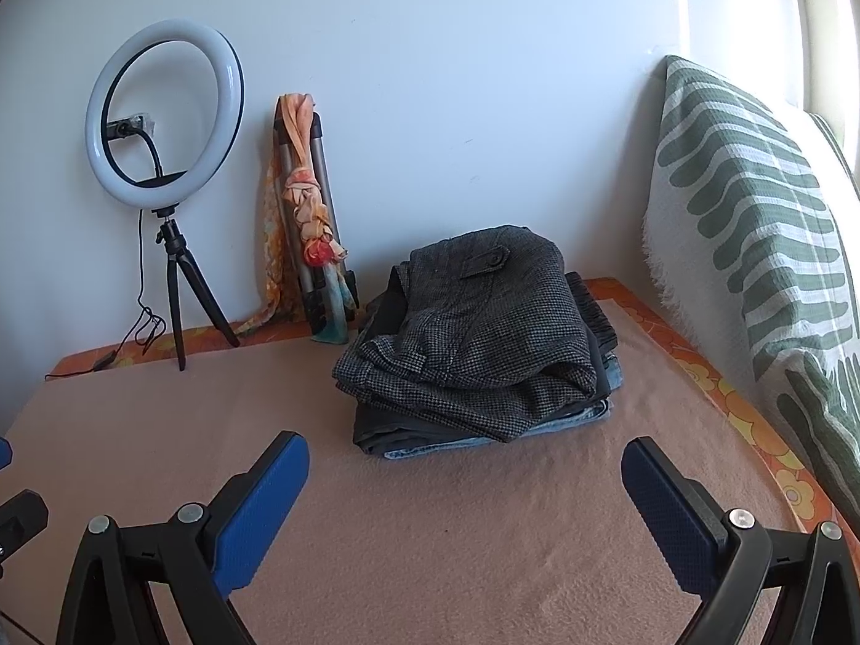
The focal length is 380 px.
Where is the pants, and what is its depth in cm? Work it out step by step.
Location: (478, 340)
Edge pixels: (340, 389), (578, 304)
Span in the image = sqrt((578 - 340)^2 + (389 - 304)^2) = 253 px
Physical span: about 21.9 cm
Distance = focal length * physical span / span in the image = 380 * 21.9 / 253 = 32.9 cm
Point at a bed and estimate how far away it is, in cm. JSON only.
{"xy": [459, 562], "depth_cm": 24.0}
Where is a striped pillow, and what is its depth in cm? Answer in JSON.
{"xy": [767, 242], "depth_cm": 36.9}
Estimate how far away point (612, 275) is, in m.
0.654
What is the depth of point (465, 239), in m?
0.442
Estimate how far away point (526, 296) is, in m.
0.323
